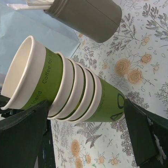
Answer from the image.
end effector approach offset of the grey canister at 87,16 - 21.8 cm
